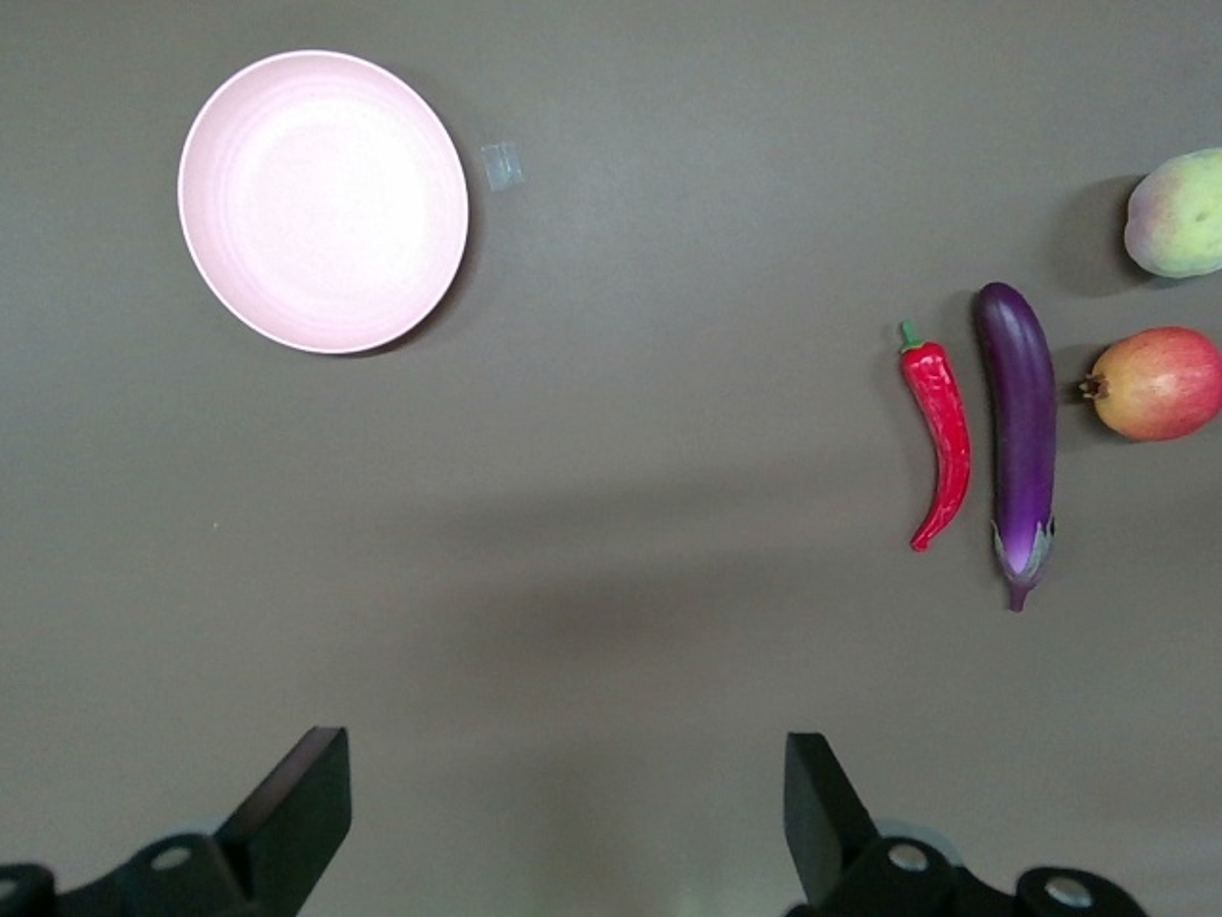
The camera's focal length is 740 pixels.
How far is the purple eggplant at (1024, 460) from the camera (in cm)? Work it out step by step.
True size ~ 22.5 cm
Edges: (1009, 287), (1036, 586)
Apparent size = sqrt((1036 - 1009)**2 + (586 - 287)**2) = 300 px
Distance from the camera = focal length * true size / apparent size = 740 * 22.5 / 300 = 55.5 cm
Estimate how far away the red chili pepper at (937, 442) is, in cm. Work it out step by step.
True size ~ 14.3 cm
Edges: (932, 343), (942, 530)
Apparent size = sqrt((942 - 932)**2 + (530 - 343)**2) = 187 px
Distance from the camera = focal length * true size / apparent size = 740 * 14.3 / 187 = 56.6 cm
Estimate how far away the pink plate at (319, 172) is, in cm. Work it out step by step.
True size ~ 19.6 cm
Edges: (216, 94), (430, 308)
Apparent size = sqrt((430 - 216)**2 + (308 - 94)**2) = 303 px
Distance from the camera = focal length * true size / apparent size = 740 * 19.6 / 303 = 47.9 cm
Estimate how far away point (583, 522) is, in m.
0.57
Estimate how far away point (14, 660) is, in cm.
59.4
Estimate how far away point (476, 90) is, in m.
0.51
